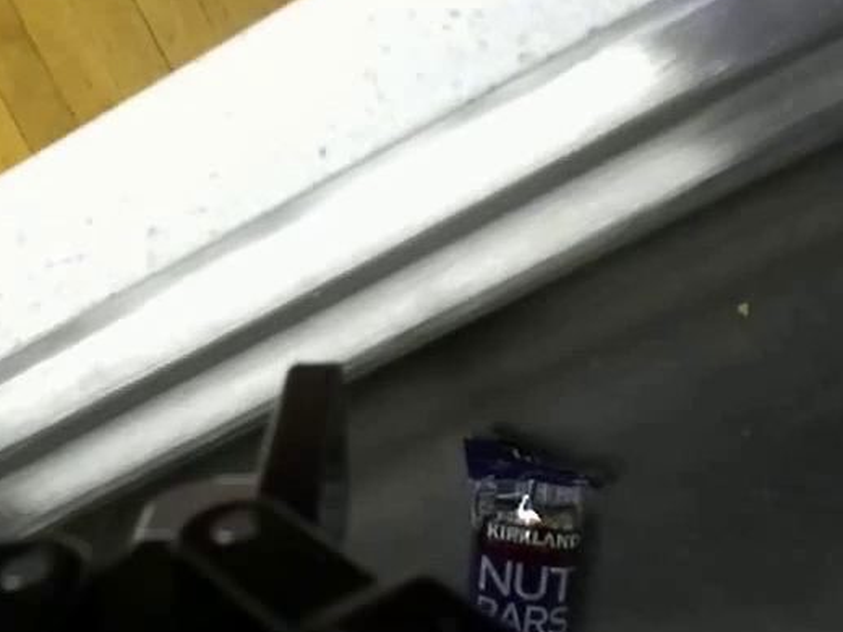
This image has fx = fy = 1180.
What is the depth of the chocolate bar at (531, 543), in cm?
39.3
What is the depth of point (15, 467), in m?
0.298
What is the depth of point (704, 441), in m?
0.390
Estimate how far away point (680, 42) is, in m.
0.248
